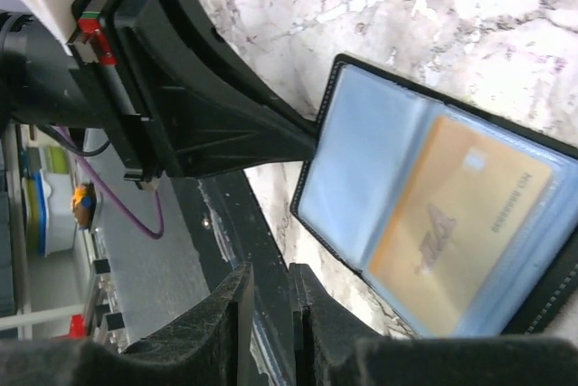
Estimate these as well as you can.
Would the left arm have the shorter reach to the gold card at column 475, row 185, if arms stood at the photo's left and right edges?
no
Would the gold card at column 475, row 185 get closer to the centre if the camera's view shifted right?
yes
